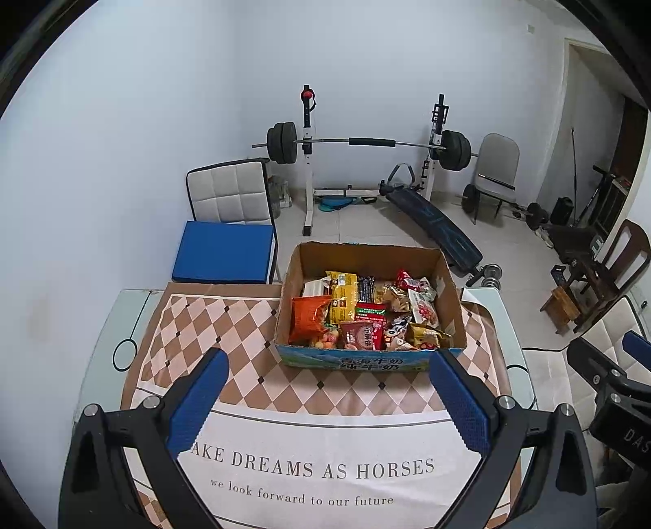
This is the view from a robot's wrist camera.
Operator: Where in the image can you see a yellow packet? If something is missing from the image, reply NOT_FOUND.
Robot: column 343, row 301
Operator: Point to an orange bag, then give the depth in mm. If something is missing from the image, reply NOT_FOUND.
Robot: column 309, row 315, 461 mm
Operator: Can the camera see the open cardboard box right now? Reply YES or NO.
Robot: YES
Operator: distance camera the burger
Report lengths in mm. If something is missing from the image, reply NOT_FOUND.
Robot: NOT_FOUND
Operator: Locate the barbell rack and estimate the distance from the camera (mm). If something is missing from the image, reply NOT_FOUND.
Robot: column 366, row 143, 1596 mm
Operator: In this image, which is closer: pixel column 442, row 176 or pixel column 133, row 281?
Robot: Pixel column 133, row 281
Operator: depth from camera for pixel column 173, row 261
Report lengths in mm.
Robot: Approx. 934 mm
